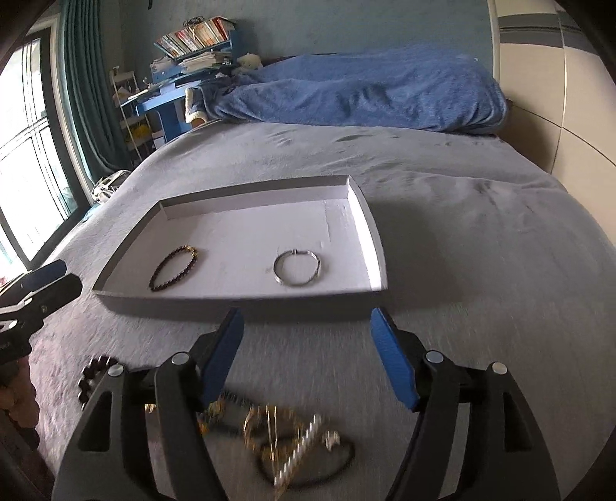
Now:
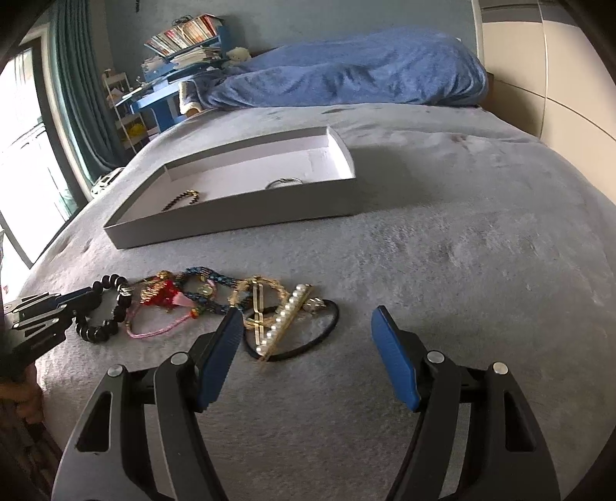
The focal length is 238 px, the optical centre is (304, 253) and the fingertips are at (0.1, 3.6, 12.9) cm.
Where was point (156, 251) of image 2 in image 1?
[151, 330]
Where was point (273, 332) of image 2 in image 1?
[289, 469]
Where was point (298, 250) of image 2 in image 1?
[314, 366]
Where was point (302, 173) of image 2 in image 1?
[318, 242]
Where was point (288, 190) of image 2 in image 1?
[306, 300]
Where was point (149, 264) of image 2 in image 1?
[146, 347]
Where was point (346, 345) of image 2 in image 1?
[360, 484]
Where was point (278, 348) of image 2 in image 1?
[295, 479]
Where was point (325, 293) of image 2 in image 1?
[341, 427]
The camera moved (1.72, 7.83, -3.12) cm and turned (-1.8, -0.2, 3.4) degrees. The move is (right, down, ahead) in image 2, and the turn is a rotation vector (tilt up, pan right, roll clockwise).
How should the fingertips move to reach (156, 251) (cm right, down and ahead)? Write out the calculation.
In image 1: (151, 330)
Lens distortion: too large to triangulate
Depth ≈ 21.9 cm
Right of the camera ≈ -16.0 cm
Down from the camera ≈ -0.2 cm
From the fingertips = (right, down, depth) - fingertips = (-16.0, -0.2, 21.9) - (0.1, 3.6, 12.9) = (-16.1, -3.8, 9.0) cm
Between the fingers? no
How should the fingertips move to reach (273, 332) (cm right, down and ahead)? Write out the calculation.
In image 1: (289, 469)
Lens distortion: too large to triangulate
Depth ≈ 13.1 cm
Right of the camera ≈ -1.8 cm
Down from the camera ≈ 4.6 cm
From the fingertips = (right, down, depth) - fingertips = (-1.8, 4.6, 13.1) - (0.1, 3.6, 12.9) = (-1.9, 1.0, 0.2) cm
Between the fingers? yes
